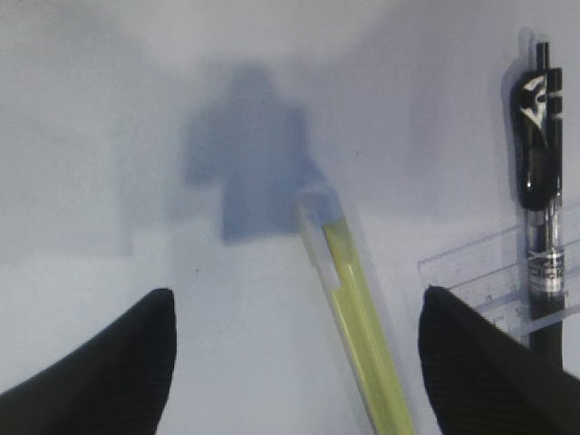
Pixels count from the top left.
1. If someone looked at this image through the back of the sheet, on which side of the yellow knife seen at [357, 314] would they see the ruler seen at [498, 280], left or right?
left
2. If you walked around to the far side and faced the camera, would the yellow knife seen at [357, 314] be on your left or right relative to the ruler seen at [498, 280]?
right
